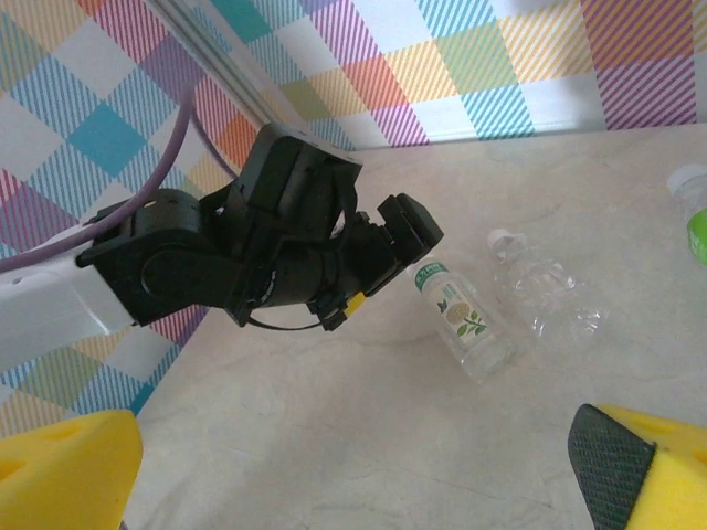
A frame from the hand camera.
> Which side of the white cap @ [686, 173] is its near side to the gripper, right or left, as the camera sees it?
left
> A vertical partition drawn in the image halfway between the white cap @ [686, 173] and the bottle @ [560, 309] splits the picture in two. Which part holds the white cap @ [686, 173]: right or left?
right
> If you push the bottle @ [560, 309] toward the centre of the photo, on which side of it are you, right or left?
right
